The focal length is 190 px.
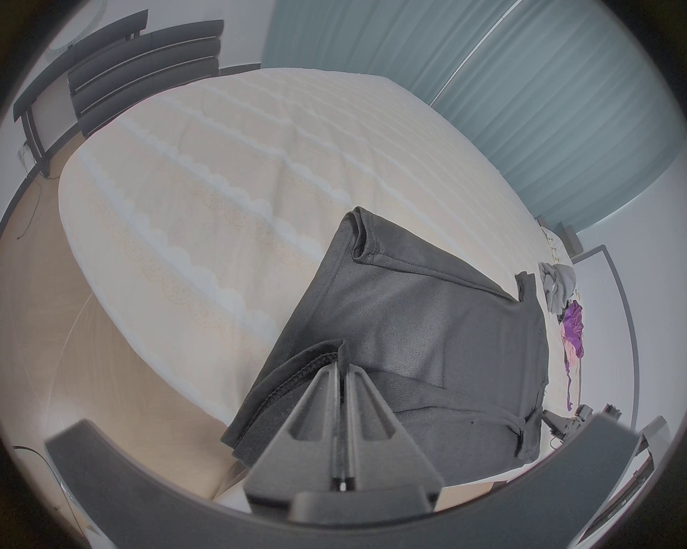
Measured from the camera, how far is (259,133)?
0.190m

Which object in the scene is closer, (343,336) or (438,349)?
(343,336)

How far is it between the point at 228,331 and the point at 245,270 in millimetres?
47

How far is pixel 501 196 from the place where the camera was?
0.561 meters

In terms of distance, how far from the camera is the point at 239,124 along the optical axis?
0.608 ft

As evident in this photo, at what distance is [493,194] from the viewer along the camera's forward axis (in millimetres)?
495

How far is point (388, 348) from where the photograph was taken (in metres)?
0.151

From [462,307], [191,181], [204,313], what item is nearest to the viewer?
[204,313]

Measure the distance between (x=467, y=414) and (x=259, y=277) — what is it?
252 millimetres

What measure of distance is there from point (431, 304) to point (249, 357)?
178 millimetres

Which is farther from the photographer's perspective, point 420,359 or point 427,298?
point 427,298

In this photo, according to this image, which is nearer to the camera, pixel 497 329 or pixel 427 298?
pixel 427 298

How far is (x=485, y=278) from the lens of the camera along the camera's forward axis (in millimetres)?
243

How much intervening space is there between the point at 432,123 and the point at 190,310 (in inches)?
35.41

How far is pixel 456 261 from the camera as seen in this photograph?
0.221m

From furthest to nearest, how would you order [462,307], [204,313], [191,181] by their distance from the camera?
1. [462,307]
2. [191,181]
3. [204,313]

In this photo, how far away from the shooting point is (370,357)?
14.2cm

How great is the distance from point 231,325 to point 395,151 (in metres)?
0.366

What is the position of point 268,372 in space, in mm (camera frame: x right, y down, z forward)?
(-51, 68, 113)

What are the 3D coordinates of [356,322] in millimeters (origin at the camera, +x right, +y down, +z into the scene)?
(11, 39, 148)

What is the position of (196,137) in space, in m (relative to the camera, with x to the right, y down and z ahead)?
(-0.176, -0.166, 0.154)

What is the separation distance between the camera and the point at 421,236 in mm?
228

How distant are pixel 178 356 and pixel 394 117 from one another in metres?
0.618
